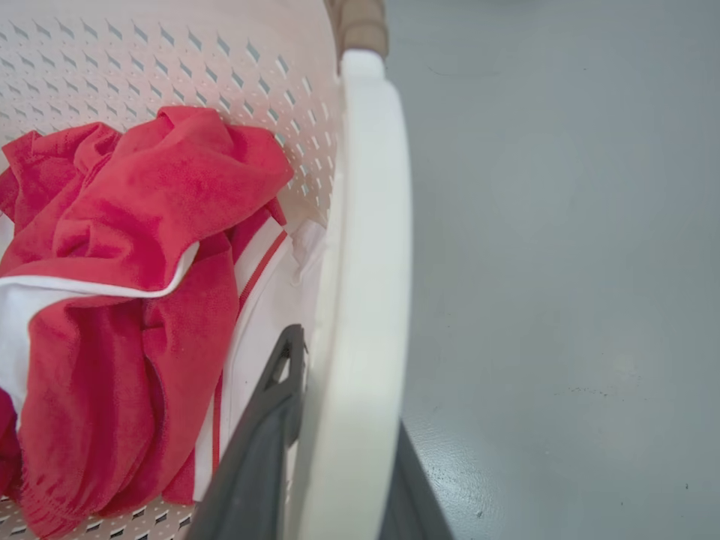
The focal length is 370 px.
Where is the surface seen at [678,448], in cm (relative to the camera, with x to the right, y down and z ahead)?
(14.4, 8.1, 17.7)

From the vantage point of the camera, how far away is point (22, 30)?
12.0 centimetres

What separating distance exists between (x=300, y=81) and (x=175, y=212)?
0.06 meters

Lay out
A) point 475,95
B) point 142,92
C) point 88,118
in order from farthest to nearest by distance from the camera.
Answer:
1. point 475,95
2. point 88,118
3. point 142,92

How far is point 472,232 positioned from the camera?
0.20 meters

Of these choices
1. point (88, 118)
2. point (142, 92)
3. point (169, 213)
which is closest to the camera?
point (169, 213)

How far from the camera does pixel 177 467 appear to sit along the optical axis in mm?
147

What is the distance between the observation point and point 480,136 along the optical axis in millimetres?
209

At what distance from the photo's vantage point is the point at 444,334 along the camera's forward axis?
0.638ft

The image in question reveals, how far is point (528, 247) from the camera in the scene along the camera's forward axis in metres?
0.20

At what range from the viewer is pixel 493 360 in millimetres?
190

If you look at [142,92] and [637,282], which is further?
[637,282]

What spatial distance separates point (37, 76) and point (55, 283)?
0.360ft

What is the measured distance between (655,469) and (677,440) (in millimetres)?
16

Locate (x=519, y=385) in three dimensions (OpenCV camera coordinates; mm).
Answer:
(77, 57, 187)

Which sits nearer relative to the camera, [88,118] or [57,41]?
[57,41]

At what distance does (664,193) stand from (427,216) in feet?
0.38

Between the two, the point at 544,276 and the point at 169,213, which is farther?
the point at 544,276

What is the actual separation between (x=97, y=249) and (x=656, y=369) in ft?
0.80

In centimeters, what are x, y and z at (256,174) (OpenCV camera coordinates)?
(-4.0, -3.7, 13.7)

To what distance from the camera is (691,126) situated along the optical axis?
0.21 m

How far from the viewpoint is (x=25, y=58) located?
0.13m

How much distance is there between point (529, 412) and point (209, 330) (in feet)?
0.51
